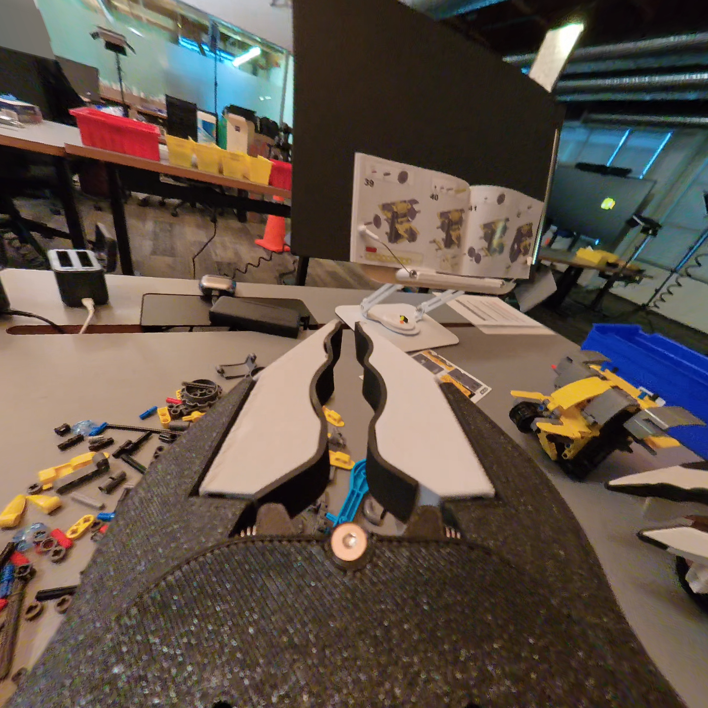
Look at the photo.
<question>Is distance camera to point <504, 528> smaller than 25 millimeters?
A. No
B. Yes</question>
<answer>A</answer>
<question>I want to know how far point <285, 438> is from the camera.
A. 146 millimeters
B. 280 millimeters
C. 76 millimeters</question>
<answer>C</answer>
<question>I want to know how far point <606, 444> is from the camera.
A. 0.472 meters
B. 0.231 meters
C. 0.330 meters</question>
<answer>C</answer>
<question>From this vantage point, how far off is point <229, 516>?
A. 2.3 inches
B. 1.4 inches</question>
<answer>A</answer>
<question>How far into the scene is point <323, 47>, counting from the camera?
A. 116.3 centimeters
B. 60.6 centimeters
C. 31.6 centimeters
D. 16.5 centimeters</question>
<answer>C</answer>
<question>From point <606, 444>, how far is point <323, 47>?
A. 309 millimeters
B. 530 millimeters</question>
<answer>B</answer>
